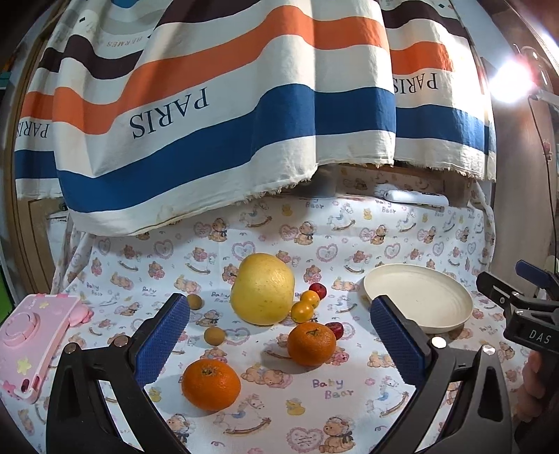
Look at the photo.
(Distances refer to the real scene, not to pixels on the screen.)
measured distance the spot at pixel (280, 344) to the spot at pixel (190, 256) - 20 cm
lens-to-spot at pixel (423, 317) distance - 24 cm
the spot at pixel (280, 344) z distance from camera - 22 cm
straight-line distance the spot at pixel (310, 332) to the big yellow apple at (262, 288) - 7 cm
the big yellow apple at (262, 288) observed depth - 22 cm
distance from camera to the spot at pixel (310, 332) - 19 cm
